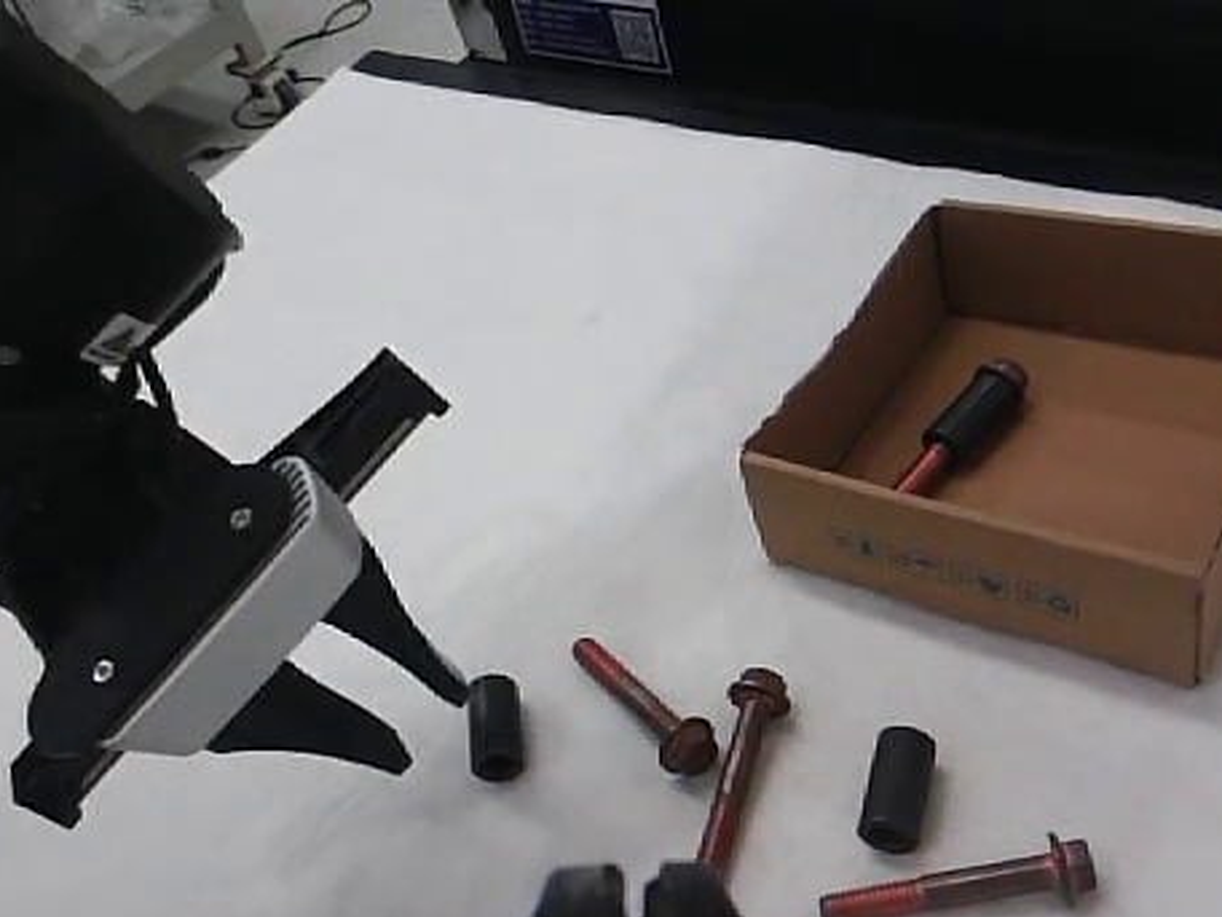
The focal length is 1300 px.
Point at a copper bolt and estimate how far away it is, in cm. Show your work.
Position in the image: (1059, 872)
Edge pixels: (848, 890), (1091, 867)
Apparent span = √((1091 − 848)² + (890 − 867)²) = 244 px
Actual span ≈ 6.5 cm
Distance = focal length × actual span ÷ apparent span = 1300 × 6.5 ÷ 244 = 34.6 cm
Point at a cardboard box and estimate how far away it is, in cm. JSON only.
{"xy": [1185, 355], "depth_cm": 48.1}
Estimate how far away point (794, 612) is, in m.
0.453
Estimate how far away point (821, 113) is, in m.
0.677
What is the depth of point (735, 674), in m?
0.442
